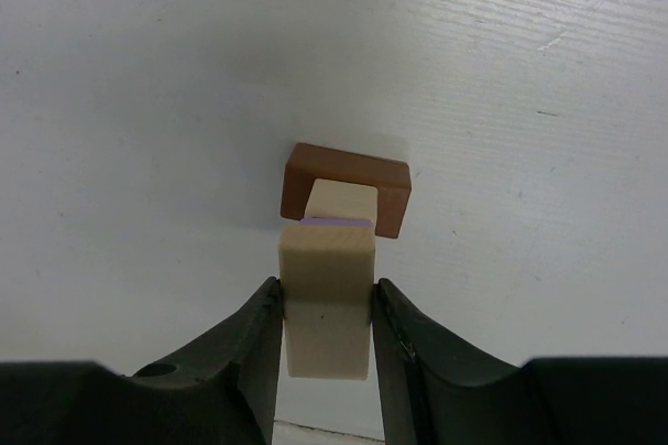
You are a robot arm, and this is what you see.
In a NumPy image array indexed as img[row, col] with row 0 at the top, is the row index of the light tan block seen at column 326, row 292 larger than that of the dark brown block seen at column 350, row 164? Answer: yes
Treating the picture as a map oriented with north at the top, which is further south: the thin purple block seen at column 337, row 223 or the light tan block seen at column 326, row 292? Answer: the light tan block
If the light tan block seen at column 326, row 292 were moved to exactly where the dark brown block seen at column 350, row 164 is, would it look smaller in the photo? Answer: yes
